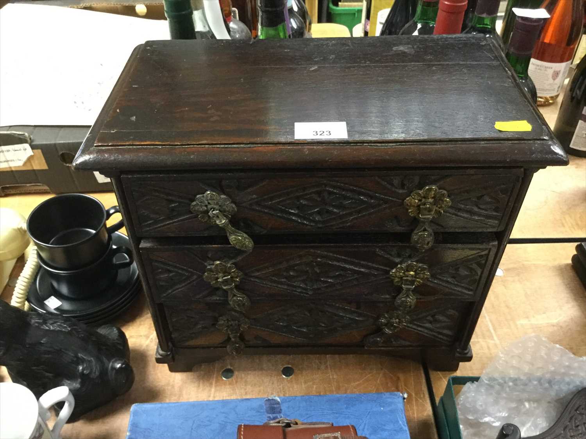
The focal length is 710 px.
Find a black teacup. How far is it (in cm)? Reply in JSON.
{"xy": [71, 230], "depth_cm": 87.5}
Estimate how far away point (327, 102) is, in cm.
68.1
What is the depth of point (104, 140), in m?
0.64
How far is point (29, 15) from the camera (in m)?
1.12
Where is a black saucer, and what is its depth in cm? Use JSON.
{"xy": [90, 304], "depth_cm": 84.9}
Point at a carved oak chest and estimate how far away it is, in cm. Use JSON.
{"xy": [320, 193], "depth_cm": 66.0}
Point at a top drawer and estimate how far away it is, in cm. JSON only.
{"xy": [318, 201], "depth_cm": 66.6}
